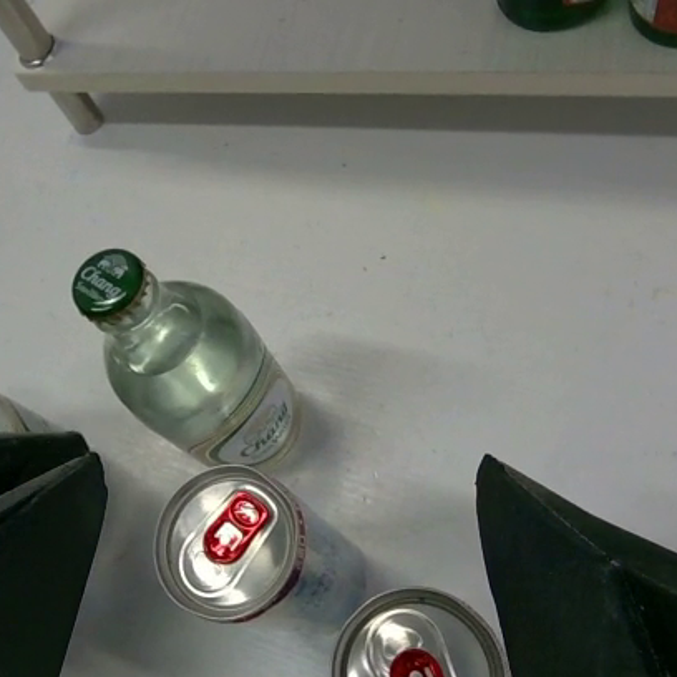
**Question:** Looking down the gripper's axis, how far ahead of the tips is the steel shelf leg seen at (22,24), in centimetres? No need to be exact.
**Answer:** 37

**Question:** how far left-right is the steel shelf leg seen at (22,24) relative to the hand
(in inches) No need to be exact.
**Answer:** left 7

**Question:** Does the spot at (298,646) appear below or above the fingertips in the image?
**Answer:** below

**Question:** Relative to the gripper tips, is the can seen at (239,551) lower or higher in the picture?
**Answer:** lower

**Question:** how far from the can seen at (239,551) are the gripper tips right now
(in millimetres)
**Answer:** 75

